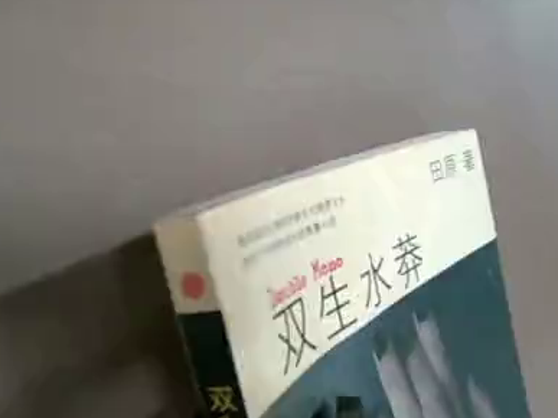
- the book at (387, 291) range from camera (inches): 6.3
- nearer of point (555, 169) and point (222, 209): point (222, 209)
- distance from camera to point (369, 242) (inches): 6.0
